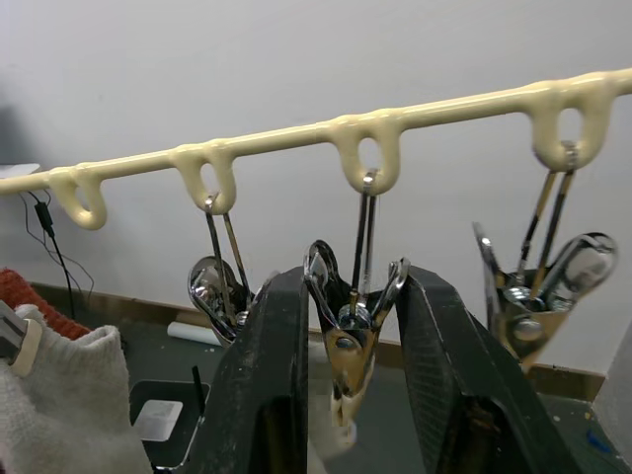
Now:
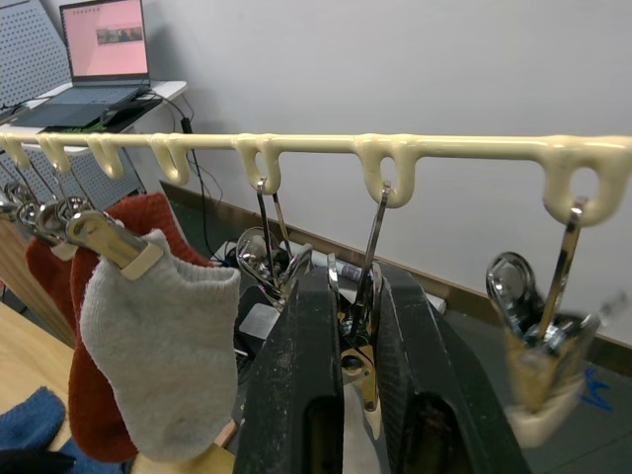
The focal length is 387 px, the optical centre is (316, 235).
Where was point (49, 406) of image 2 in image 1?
out of view
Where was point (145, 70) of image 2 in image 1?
out of view
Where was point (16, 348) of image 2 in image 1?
out of view
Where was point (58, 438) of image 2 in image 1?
out of view
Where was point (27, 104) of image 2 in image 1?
out of view
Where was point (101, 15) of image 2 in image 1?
out of view
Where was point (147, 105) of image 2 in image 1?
out of view
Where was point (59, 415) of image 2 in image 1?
out of view
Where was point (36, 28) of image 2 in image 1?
out of view
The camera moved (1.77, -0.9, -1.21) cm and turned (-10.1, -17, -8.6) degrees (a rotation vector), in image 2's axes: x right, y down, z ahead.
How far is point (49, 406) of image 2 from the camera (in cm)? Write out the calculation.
In image 1: out of view, so can't triangulate
Depth ~ 34.8 cm
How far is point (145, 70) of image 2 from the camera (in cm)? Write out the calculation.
In image 1: out of view, so can't triangulate
Depth ~ 105.9 cm
